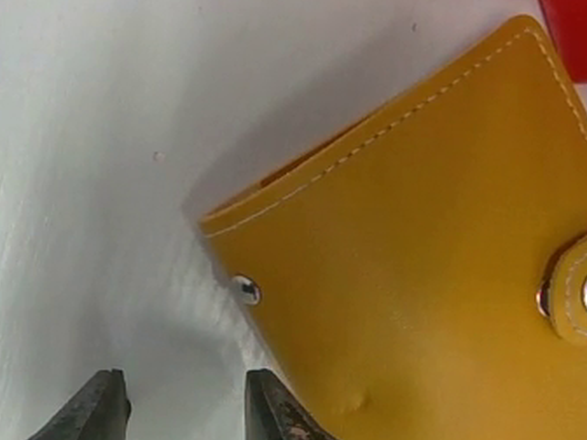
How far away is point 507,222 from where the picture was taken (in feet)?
0.52

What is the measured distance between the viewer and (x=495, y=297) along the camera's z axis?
0.518ft

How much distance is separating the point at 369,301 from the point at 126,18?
7.2cm

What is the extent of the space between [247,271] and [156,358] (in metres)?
0.03

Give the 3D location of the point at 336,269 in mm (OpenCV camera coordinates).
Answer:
(8, 10, 147)

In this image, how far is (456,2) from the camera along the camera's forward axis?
0.551 feet

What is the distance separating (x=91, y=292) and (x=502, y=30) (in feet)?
0.32

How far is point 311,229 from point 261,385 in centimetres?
3.3

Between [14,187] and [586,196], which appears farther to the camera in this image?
[586,196]

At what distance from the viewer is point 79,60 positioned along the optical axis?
0.467ft

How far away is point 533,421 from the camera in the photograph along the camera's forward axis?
0.16 m

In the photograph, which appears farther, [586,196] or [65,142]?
[586,196]

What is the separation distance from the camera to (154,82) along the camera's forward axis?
0.15 meters

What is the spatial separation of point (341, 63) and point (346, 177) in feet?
0.09

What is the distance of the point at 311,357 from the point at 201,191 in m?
0.04

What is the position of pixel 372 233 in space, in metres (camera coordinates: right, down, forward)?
(0.015, 0.003, 0.149)

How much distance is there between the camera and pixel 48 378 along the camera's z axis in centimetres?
14.2

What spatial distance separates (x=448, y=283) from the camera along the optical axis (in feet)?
0.51

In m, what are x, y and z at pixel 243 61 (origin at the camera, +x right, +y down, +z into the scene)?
(-0.010, -0.031, 0.153)

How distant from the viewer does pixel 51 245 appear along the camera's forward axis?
0.464 feet
